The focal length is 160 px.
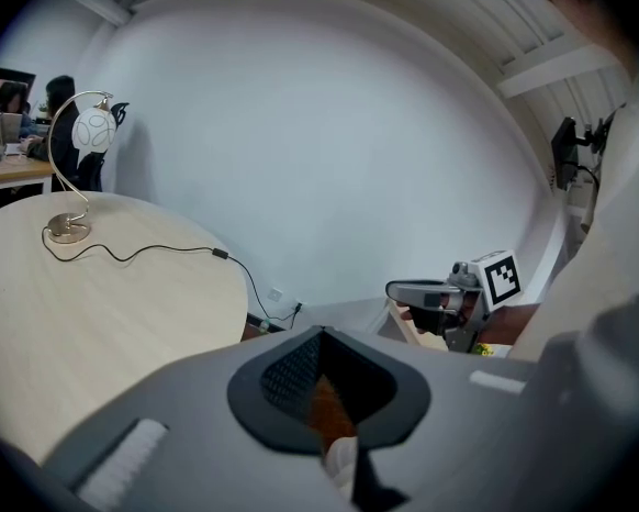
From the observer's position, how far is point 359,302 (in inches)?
45.96

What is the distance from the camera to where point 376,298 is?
1.16m

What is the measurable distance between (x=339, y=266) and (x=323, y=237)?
218mm

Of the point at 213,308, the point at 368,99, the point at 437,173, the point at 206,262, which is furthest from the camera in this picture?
the point at 437,173

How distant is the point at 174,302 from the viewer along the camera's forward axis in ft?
1.01

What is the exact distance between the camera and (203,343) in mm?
280

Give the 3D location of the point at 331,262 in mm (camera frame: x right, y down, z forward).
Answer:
(74, 39, 1057)

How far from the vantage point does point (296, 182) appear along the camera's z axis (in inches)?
35.33

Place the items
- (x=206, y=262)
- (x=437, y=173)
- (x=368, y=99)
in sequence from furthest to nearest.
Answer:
1. (x=437, y=173)
2. (x=368, y=99)
3. (x=206, y=262)

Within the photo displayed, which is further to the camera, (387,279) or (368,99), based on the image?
(387,279)

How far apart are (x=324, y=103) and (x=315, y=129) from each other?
0.566 feet

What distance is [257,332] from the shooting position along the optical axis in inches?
46.06

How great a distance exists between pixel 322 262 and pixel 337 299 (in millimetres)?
306

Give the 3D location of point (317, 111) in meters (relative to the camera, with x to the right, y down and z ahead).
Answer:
(-0.008, -0.829, 0.762)

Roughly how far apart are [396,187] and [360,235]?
1.227 ft

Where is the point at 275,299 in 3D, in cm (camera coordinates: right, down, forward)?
(-31.5, 31.1, 114.5)

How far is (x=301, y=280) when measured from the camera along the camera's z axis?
109.7 centimetres

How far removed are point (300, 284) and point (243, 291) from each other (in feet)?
2.07

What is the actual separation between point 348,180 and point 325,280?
0.65 meters

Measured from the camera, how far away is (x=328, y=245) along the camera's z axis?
40.16 inches

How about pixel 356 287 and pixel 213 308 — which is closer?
pixel 213 308

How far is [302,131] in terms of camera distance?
801mm

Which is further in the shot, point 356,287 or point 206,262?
point 356,287
